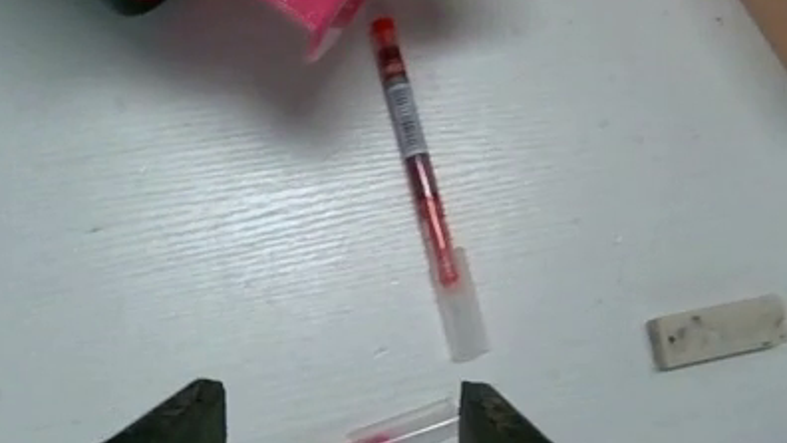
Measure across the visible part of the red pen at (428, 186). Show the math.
Real size ≈ 14.2 cm
Opposite edges: (386, 19), (471, 357)
Apparent size = √((471 - 386)² + (357 - 19)²) = 349 px
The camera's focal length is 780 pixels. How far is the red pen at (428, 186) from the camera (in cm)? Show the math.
Distance from the camera = focal length × real size / apparent size = 780 × 14.2 / 349 = 31.7 cm
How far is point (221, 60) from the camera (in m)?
0.319
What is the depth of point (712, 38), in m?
0.335
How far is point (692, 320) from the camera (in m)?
0.317
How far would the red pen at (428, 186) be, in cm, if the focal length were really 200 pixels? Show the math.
Distance from the camera = focal length × real size / apparent size = 200 × 14.2 / 349 = 8.1 cm
